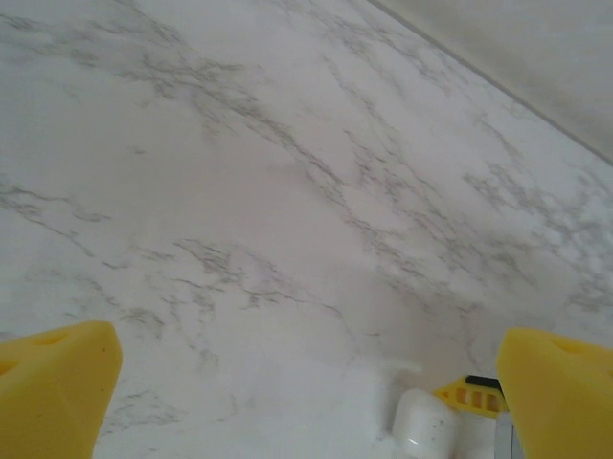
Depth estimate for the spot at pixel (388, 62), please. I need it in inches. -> 15.8 in
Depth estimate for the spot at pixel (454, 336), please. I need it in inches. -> 13.2 in
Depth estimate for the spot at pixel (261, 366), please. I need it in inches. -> 9.7 in
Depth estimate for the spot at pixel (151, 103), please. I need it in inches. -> 10.3 in
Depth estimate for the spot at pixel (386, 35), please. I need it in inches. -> 16.3 in
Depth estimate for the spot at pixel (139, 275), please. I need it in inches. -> 9.0 in
